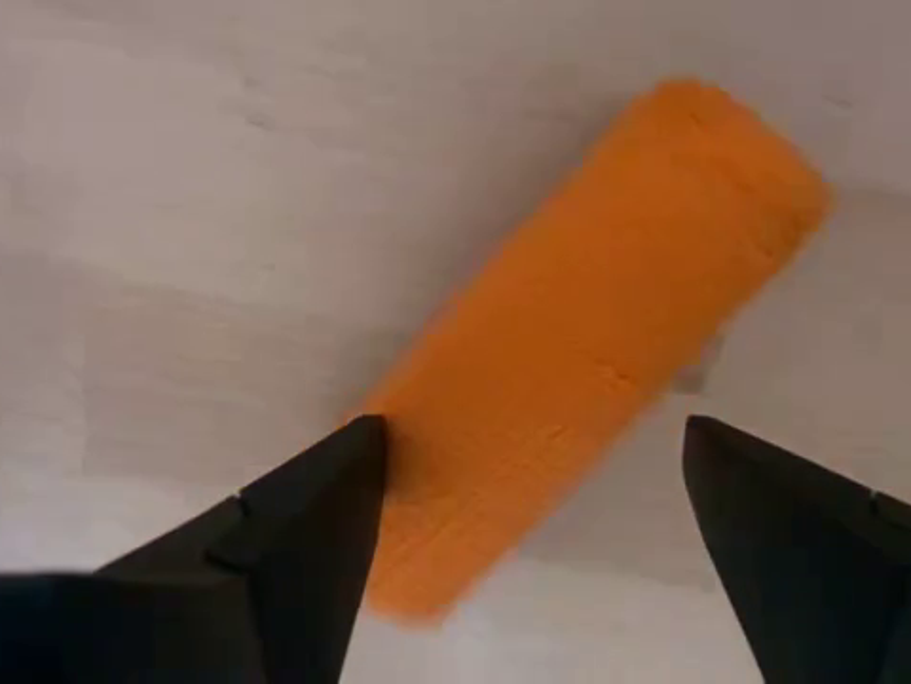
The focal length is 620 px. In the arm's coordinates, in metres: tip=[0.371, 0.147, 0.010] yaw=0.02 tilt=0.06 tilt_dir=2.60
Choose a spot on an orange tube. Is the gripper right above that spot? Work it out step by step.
Orange tube: at (593, 333)
Spot straight below the gripper: (545, 444)
Error right in the picture ≈ 0.006 m
Error up in the picture ≈ 0.022 m
Picture right, in the arm's axes = (cos(yaw), sin(yaw)) = (cos(0.02), sin(0.02)) = (1.000, 0.020)
Picture up, in the arm's axes = (-sin(yaw), cos(yaw)) = (-0.020, 1.000)
Move = error right × picture right + error up × picture up = 0.006 × (1.000, 0.020) + 0.022 × (-0.020, 1.000) = (0.006, 0.022) m
Target = tip + move = (0.371, 0.147) + (0.006, 0.022) = (0.377, 0.169) m
Length of the move = √(0.006² + 0.022²) = 0.023 m
Lined up (within 0.02 m)? 0.023 ≥ 0.02, so no
